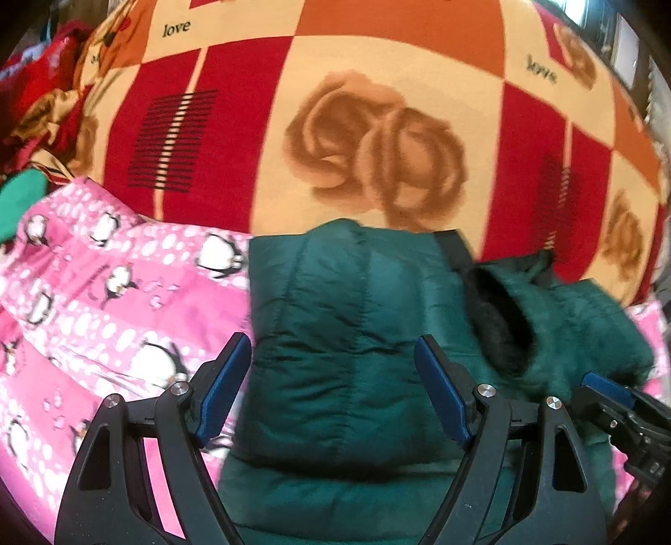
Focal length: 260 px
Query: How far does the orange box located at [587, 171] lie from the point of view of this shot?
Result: not in view
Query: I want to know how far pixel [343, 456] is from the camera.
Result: approximately 11.0 centimeters
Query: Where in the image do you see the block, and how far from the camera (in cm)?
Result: can't see any block
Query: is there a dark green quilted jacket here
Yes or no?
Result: yes
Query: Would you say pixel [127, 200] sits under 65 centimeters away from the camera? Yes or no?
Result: yes
